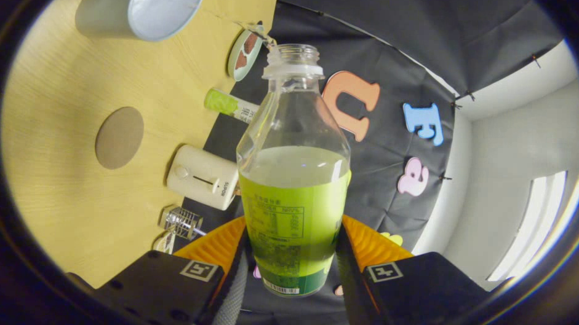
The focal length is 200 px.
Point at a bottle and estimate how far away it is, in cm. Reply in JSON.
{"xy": [292, 149], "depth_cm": 9.4}
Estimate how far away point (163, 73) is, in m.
0.312
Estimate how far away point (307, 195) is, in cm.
9.1
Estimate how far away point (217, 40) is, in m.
0.453
